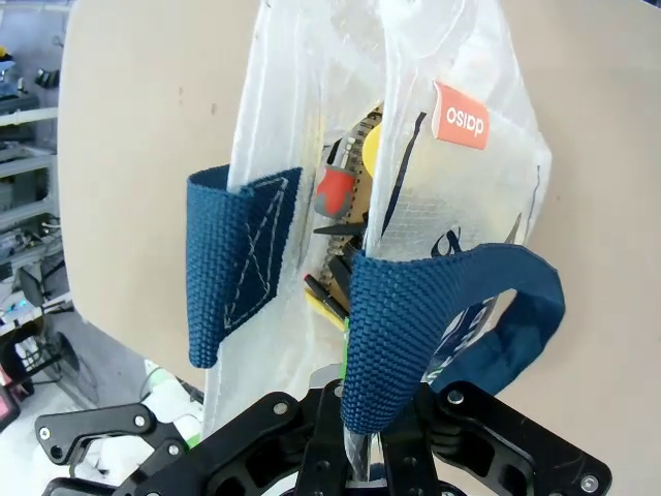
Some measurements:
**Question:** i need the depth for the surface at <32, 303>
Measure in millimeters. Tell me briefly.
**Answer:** About 1744 millimetres.

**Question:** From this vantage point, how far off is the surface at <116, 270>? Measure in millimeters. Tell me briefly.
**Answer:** 528 millimetres or so.

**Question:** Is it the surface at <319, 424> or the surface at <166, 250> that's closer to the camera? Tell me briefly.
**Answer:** The surface at <319, 424>, I think.

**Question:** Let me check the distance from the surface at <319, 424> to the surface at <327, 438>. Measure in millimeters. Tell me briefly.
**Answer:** About 6 millimetres, straight-line.

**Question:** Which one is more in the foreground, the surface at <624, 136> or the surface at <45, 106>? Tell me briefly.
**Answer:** Closer: the surface at <624, 136>

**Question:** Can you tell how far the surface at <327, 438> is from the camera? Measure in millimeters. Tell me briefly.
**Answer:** 87 millimetres from the camera.

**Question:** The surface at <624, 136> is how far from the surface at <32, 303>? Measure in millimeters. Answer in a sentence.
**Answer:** I get 2593 millimetres.

